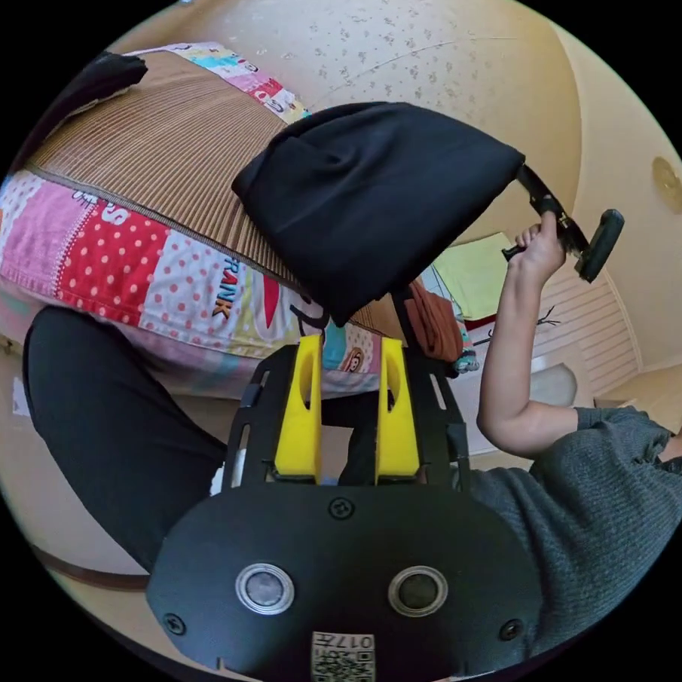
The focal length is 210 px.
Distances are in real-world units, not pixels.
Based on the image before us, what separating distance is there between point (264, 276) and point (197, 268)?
0.092m

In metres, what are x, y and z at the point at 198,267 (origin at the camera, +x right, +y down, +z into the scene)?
(-0.154, -0.079, 0.194)

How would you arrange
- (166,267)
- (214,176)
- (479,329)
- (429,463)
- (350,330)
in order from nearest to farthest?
(429,463)
(166,267)
(214,176)
(350,330)
(479,329)

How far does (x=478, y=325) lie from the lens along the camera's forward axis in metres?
1.723

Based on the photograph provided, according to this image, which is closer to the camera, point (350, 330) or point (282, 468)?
point (282, 468)

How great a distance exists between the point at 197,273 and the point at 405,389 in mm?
229

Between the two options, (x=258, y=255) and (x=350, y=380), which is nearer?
(x=258, y=255)

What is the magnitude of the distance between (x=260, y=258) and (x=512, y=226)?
252.2cm

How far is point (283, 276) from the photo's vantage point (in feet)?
0.972

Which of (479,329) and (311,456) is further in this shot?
(479,329)

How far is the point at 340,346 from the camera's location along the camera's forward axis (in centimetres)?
37.5

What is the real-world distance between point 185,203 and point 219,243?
2.99 inches

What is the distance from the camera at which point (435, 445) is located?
6.5 cm

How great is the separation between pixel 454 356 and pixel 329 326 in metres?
0.558

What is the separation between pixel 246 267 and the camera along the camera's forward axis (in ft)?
0.800

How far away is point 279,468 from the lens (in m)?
0.061

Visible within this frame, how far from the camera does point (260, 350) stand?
256 mm

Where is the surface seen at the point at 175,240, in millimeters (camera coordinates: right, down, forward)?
(-178, -108, 174)

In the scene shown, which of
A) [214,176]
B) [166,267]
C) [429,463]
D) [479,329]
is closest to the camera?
[429,463]

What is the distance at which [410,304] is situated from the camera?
2.300 ft

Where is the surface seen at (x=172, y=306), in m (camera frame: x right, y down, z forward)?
(-0.167, -0.035, 0.173)

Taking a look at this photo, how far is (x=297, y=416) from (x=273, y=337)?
0.672ft

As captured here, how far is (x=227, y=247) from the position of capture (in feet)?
0.746
